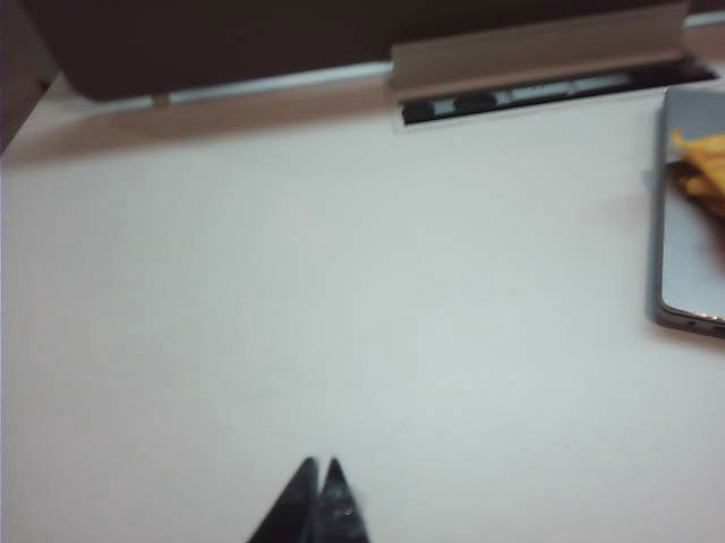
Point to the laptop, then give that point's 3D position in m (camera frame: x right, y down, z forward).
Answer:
[689, 226], at (0.258, -0.037, 0.421)

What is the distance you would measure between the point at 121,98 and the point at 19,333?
378 mm

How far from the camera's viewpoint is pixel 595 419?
1.103 feet

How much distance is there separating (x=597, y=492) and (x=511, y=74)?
543mm

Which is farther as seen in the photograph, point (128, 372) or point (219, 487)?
point (128, 372)

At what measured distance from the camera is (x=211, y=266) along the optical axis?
480mm

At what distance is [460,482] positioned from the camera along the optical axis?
1.042 ft

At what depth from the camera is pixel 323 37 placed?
65.2 centimetres

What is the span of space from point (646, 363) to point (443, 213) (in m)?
0.219

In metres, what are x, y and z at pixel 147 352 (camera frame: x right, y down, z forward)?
(-0.181, 0.064, 0.418)

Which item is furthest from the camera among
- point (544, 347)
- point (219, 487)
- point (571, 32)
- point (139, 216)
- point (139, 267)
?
point (571, 32)

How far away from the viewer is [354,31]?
0.649m

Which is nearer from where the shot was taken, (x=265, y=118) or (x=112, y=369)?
(x=112, y=369)

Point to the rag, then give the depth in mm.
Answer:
[702, 171], 426 mm

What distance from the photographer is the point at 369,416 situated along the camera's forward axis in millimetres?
355

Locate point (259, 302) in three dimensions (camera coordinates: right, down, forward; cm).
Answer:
(-9.6, 2.6, 44.2)

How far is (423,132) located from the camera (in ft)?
1.960

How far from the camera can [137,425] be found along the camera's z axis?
0.372m

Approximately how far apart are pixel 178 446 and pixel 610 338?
1.039 feet
